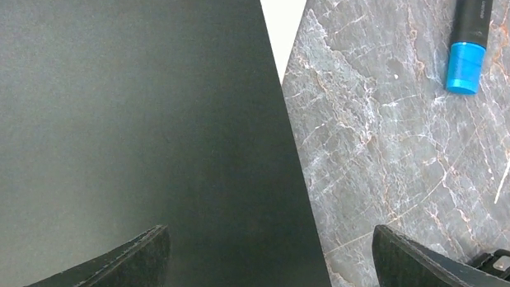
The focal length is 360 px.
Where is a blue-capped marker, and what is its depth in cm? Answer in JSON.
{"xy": [472, 15], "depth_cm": 25.2}
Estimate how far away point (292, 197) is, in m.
0.238
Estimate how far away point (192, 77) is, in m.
0.212
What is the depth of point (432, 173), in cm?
27.3
